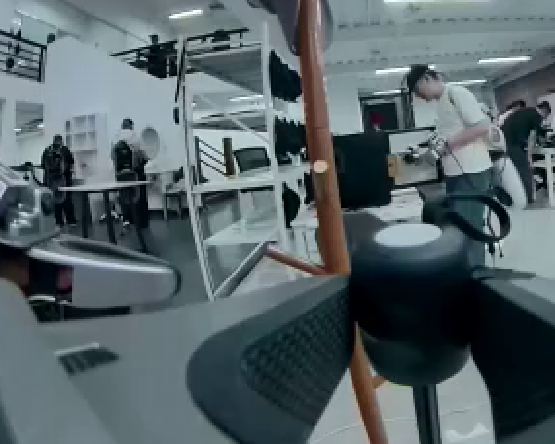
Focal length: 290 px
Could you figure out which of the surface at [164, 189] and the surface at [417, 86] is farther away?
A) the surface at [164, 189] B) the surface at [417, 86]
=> A)
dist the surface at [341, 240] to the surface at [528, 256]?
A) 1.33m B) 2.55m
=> B)
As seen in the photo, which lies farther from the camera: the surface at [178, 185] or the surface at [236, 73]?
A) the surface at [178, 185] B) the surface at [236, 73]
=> A)
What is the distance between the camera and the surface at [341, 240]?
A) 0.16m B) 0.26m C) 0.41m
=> C)
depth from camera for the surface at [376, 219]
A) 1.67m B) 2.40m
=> A)
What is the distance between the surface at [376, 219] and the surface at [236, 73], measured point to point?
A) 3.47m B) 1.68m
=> B)
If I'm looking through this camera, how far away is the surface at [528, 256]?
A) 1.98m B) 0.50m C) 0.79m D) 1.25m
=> A)
